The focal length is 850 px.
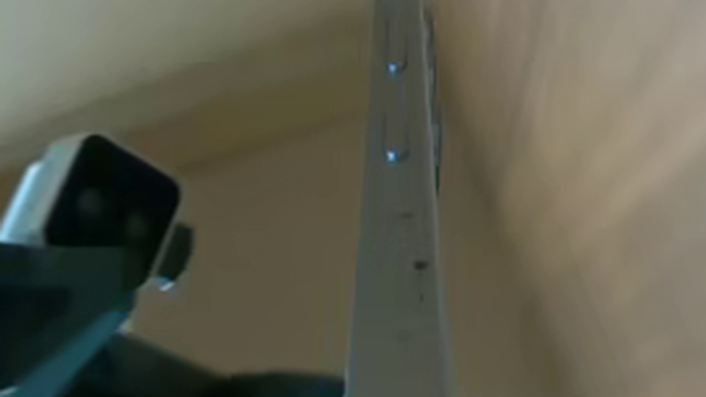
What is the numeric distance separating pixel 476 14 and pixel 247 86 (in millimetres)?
353

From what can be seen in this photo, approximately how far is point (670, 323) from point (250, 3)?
54.5 centimetres

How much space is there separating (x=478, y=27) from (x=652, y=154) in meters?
0.293

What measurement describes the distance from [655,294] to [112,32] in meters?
0.571

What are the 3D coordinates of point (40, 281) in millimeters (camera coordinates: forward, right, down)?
(188, -68, 18)

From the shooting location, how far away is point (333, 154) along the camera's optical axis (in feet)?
3.091

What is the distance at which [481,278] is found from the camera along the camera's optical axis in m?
0.863

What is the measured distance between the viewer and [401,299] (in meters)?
0.090

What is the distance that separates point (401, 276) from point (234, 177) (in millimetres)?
868

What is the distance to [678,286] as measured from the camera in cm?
44.7

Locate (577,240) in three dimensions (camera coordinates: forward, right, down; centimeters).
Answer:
(61.1, 16.5, 3.0)

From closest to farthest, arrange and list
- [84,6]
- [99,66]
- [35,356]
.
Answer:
1. [35,356]
2. [84,6]
3. [99,66]

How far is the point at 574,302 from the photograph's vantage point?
685 millimetres

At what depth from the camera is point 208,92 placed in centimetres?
96.7

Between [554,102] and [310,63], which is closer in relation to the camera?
[554,102]

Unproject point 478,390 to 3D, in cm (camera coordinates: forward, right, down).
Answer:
(84.0, 12.7, 19.2)

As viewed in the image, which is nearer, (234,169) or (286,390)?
(286,390)

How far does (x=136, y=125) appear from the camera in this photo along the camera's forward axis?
97.1 centimetres

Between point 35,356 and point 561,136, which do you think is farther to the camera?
point 561,136

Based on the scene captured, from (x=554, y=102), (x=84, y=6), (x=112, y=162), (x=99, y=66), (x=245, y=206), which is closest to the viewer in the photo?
(x=112, y=162)

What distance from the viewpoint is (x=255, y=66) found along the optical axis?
3.171 ft

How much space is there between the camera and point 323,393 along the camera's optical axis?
25.5 centimetres

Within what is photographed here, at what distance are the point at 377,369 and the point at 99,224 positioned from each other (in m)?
0.211
